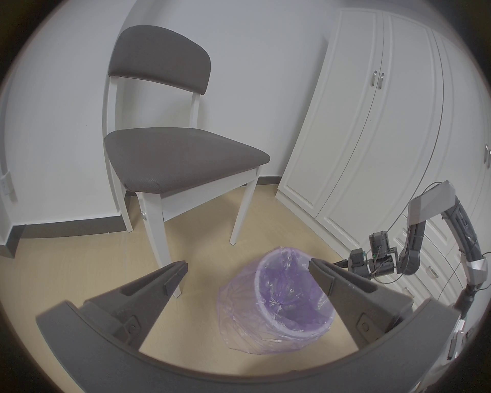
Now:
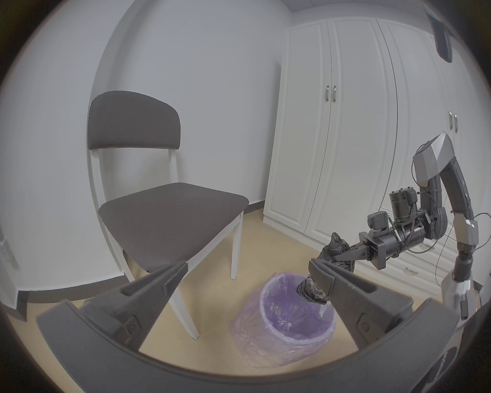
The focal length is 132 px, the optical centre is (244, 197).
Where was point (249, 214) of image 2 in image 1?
[263, 186]
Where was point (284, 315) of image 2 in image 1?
[277, 296]
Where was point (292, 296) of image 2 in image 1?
[291, 278]
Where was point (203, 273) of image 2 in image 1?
[202, 231]
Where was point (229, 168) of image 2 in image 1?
[252, 132]
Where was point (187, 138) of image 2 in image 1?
[215, 89]
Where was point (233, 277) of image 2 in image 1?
[232, 243]
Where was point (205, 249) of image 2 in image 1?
[209, 191]
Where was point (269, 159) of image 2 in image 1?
[297, 134]
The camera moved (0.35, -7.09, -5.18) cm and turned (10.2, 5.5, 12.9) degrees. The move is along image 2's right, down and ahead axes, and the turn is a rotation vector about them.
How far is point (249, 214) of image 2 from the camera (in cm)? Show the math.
In image 1: (263, 186)
Lens distortion: small
Corrected for the turn = (263, 186) rotated by (-10.2, -5.5, -12.9) degrees = (250, 207)
Parallax in y = 207 - 214 = -7 px, too small to triangulate
Estimated depth ≈ 131.0 cm
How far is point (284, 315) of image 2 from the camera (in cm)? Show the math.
In image 1: (277, 296)
Lens distortion: too large to triangulate
Estimated depth ≈ 33.9 cm
